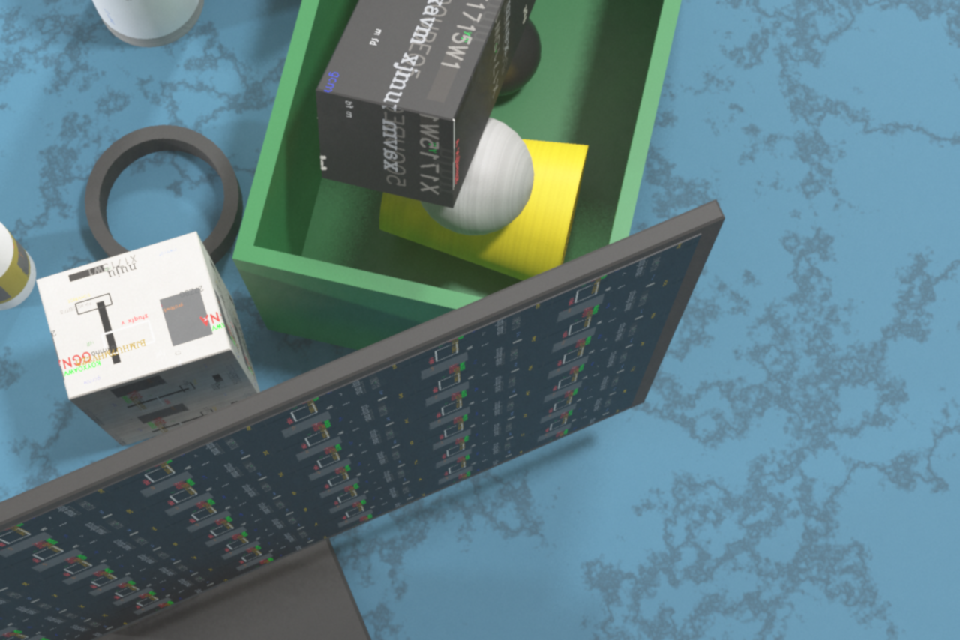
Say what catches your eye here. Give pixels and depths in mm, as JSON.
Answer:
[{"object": "box", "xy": [148, 339], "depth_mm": 1017}]

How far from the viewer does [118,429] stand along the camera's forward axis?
3.655 ft

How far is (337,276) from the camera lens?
1.008m

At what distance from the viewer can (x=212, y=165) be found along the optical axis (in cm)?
119.0

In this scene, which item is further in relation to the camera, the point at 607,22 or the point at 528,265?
the point at 607,22

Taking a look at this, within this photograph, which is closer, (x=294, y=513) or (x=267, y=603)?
(x=294, y=513)

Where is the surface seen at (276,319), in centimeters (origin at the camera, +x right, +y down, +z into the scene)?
(-12.1, 0.0, 114.0)

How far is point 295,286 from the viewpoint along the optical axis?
3.418ft

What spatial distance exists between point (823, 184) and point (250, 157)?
35.7 cm

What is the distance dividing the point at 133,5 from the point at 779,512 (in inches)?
19.30

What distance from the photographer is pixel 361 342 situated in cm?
114.9

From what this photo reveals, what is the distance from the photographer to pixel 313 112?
110.5 centimetres

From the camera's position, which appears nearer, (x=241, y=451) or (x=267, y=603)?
(x=241, y=451)

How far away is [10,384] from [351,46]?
334 mm

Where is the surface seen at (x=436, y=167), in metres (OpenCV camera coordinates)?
(-0.022, -0.079, 0.993)

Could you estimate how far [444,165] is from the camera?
990 mm

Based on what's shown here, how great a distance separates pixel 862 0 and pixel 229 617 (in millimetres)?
550

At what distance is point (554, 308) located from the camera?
0.736 meters
